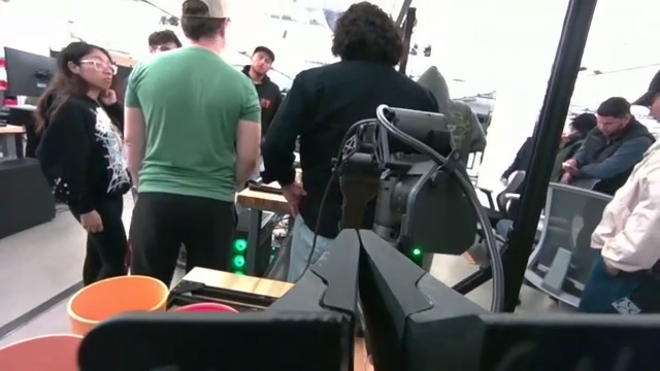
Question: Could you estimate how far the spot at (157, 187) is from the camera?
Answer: The camera is 3.9 feet from the spot at (157, 187).

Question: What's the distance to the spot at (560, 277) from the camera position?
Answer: I'd estimate 6.1 feet.

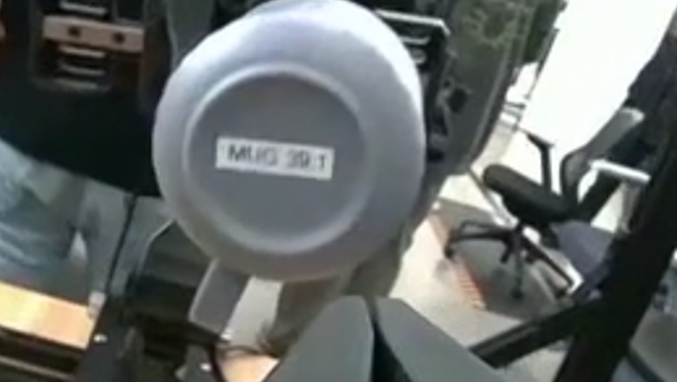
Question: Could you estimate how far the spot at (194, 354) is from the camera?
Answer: The camera is 2.5 feet from the spot at (194, 354).

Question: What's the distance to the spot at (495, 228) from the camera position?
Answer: I'd estimate 12.8 feet.

